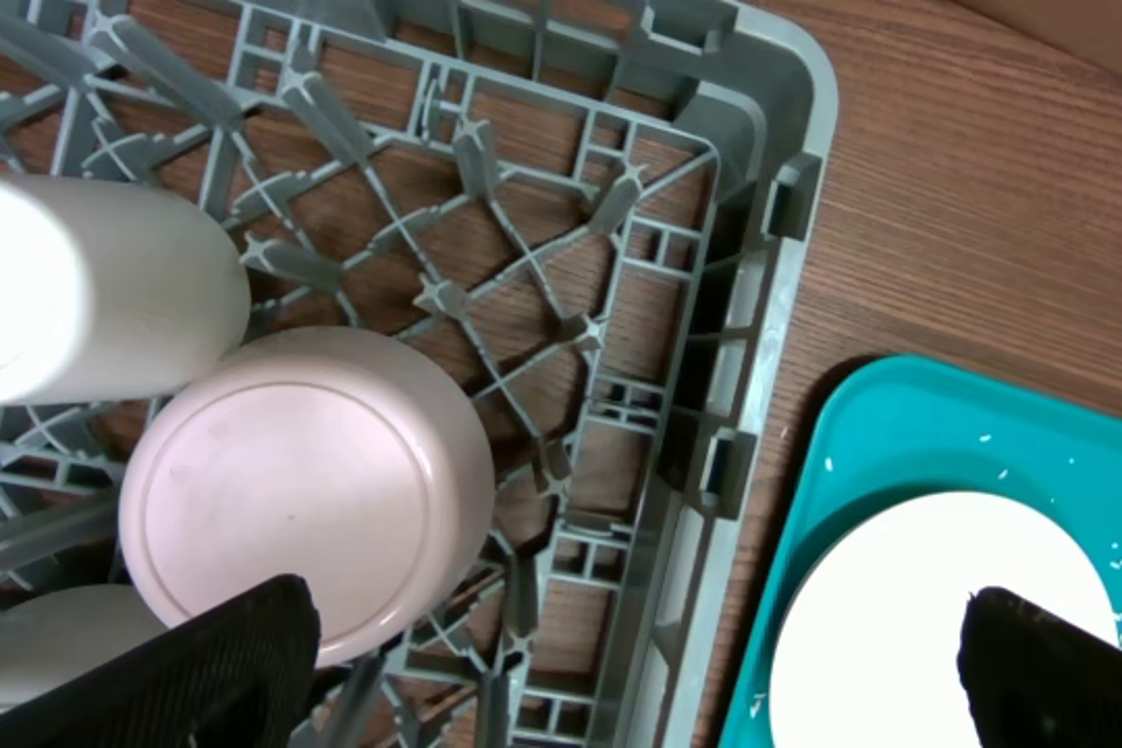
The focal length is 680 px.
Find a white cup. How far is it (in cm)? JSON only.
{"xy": [111, 279], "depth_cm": 17.4}
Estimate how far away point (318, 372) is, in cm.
20.2
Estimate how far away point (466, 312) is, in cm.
29.3
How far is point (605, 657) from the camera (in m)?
0.30
